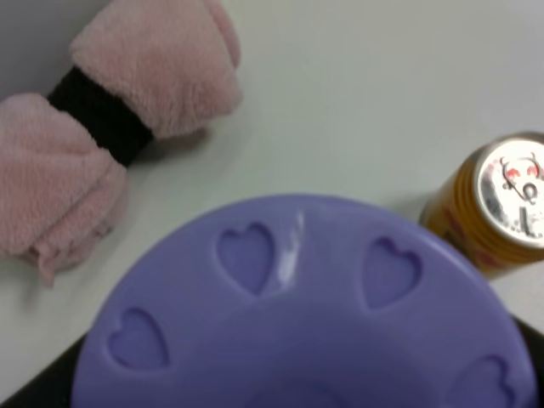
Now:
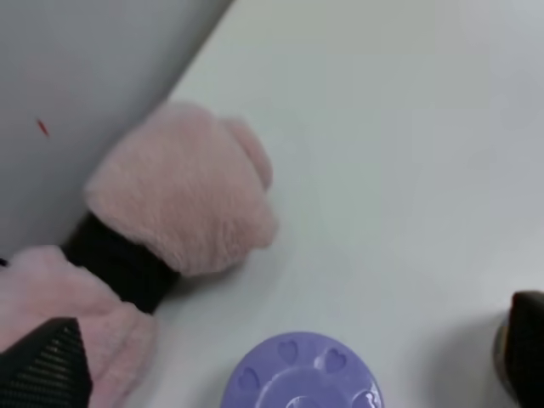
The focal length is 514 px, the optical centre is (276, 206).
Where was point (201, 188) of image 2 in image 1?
[174, 49]
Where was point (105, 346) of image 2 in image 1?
[82, 180]
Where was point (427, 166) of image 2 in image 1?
[383, 66]
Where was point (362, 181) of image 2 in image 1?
[324, 75]
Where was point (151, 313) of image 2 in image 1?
[125, 166]
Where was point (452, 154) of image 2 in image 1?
[407, 58]
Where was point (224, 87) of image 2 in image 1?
out of view
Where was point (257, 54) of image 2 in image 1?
out of view
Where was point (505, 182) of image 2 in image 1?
[449, 86]
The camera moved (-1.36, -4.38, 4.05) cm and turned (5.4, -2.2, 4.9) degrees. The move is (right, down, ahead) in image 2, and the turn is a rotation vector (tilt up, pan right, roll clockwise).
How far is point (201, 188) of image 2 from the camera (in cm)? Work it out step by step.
Same point in image 1: (174, 49)
Lens distortion: small
With the camera's turn undone = (174, 49) rotated by (-5.4, 2.2, -4.9) degrees = (186, 110)
Disparity in y = 110 − 188 = -78 px
Pixels from centre = 110 − 206 = -96 px
Depth = (focal length × move down − pixels from centre × move ahead) / disparity = (514 × (-4.38) − (-96) × 4.05) / (-78) = (-2251.32 − (-388.8)) / (-78) = -1862.52 / (-78) = 23.9 cm
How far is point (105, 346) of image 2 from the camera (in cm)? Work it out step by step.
Same point in image 1: (82, 180)
Lens distortion: small
With the camera's turn undone = (82, 180) rotated by (-5.4, 2.2, -4.9) degrees = (105, 244)
Disparity in y = 244 − 346 = -102 px
Pixels from centre = 244 − 206 = 38 px
Depth = (focal length × move down − pixels from centre × move ahead) / disparity = (514 × (-4.38) − 38 × 4.05) / (-102) = (-2251.32 − 153.9) / (-102) = -2405.22 / (-102) = 23.6 cm
